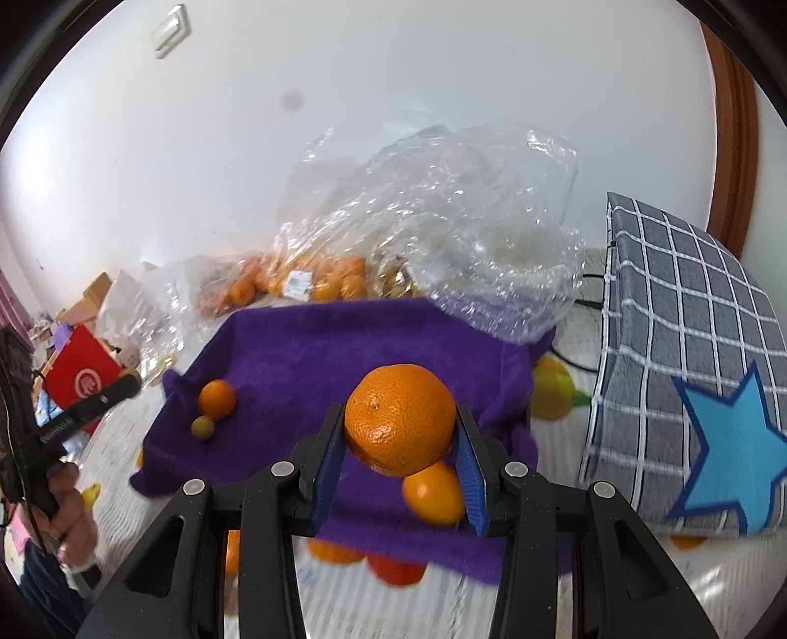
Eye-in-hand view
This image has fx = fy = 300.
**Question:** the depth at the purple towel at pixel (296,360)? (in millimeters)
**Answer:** About 303mm.

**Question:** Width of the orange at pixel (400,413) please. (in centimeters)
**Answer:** Close to 3.9cm.

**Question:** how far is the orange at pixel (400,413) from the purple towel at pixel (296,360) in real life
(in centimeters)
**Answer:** About 23.3cm apart.

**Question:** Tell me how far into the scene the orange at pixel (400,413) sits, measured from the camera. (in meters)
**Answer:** It's about 0.096m away.

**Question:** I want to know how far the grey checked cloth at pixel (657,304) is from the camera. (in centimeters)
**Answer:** 19.0cm or so.

